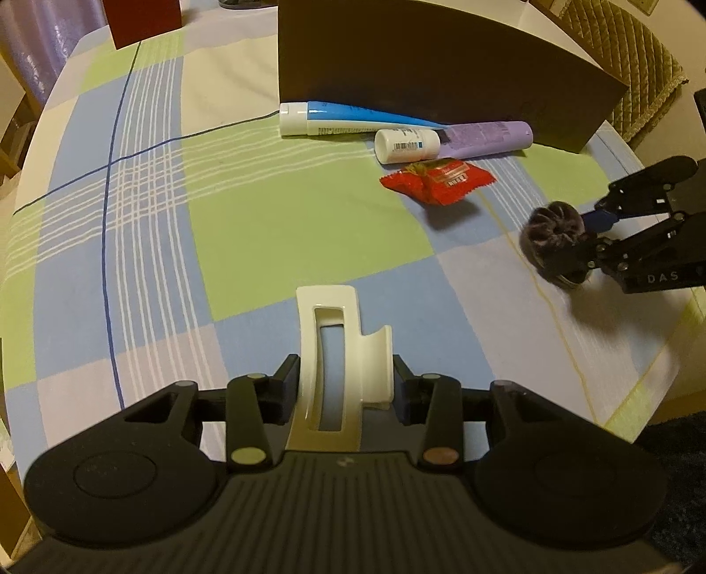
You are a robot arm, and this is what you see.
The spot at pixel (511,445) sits 59 millimeters from the camera.
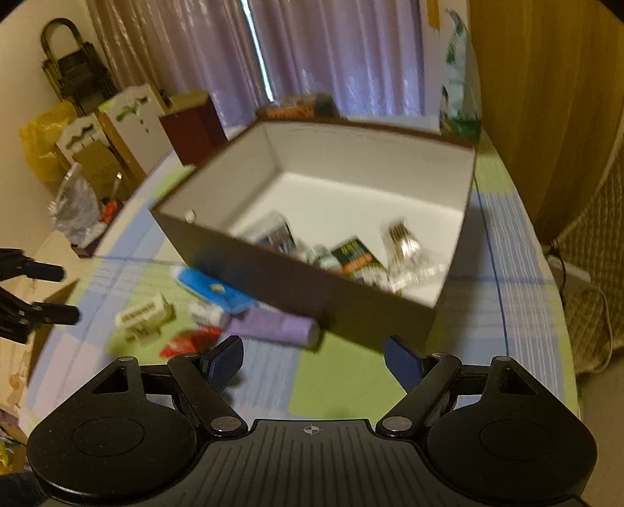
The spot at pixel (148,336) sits 345 millimeters from the camera.
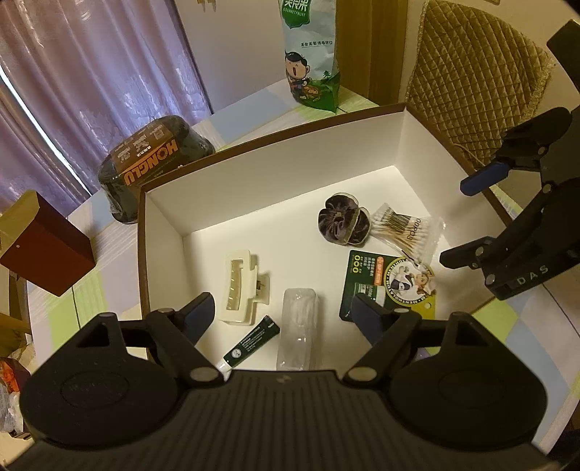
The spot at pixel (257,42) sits 628 millimeters from the camera.
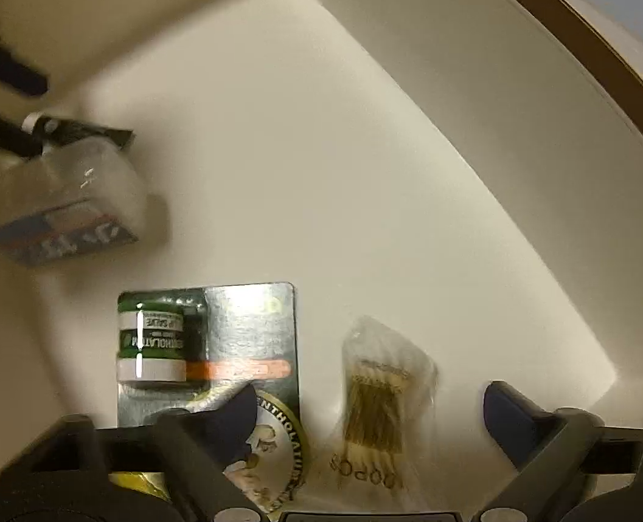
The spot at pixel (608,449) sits 70 millimeters from the camera.
